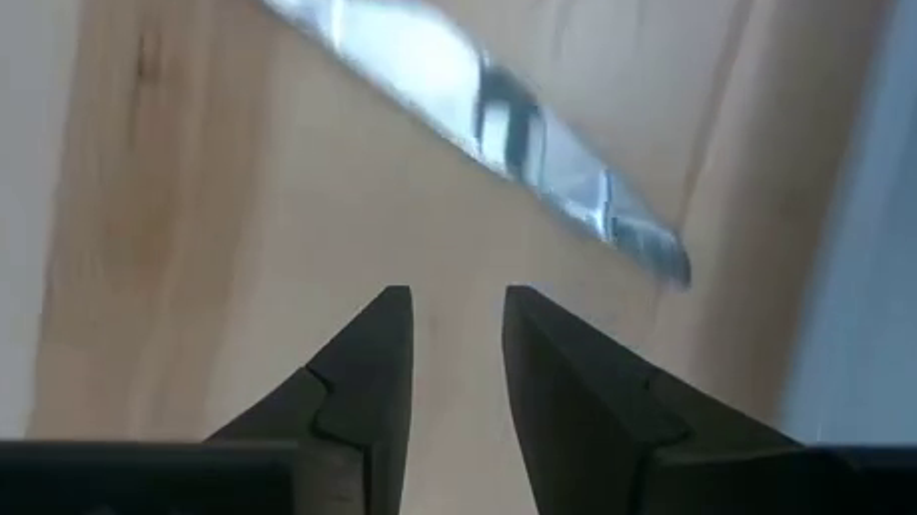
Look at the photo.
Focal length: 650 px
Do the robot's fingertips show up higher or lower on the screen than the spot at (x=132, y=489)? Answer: Higher
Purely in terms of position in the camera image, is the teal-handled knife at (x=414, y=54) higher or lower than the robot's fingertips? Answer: Higher
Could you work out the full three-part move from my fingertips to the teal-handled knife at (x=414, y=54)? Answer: Left 0.7 cm, up 3.7 cm, forward 3.8 cm
